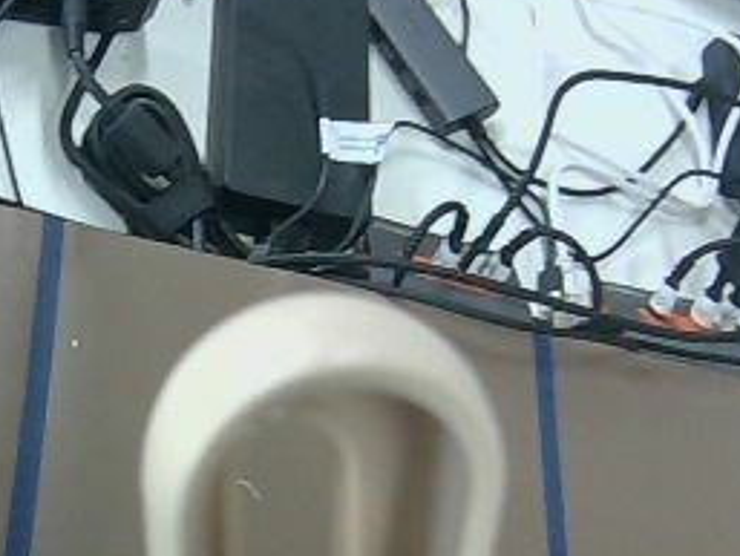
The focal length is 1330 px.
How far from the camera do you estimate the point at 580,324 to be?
725 millimetres

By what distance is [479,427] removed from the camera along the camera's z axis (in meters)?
0.127

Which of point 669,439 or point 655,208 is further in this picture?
point 655,208

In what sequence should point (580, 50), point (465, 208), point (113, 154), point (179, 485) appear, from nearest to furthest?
point (179, 485) → point (113, 154) → point (465, 208) → point (580, 50)

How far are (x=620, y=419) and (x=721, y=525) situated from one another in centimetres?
7.1

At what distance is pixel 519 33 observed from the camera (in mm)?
890

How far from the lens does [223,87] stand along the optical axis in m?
0.725

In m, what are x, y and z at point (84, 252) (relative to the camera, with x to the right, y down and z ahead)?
(-0.131, -0.012, 0.606)

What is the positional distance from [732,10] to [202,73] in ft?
1.469

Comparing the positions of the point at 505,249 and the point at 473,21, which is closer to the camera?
the point at 505,249

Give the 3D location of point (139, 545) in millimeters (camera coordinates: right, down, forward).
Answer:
(-94, 109, 532)

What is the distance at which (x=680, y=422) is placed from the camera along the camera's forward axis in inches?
27.79

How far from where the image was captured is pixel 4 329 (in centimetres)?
56.3

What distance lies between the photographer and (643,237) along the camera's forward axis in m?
0.829

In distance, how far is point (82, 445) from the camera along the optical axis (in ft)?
1.796

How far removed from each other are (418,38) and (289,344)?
0.719m

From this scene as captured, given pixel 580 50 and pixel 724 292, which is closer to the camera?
pixel 724 292

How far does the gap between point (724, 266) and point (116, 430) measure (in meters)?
0.429

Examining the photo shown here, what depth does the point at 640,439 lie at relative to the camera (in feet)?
2.260

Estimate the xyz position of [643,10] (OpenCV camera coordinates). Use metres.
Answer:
(0.185, -0.183, 0.969)

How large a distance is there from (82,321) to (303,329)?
1.559 feet

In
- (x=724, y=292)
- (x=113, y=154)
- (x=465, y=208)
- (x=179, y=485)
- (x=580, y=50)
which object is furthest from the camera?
(x=580, y=50)

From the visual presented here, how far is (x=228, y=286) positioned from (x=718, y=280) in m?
0.337
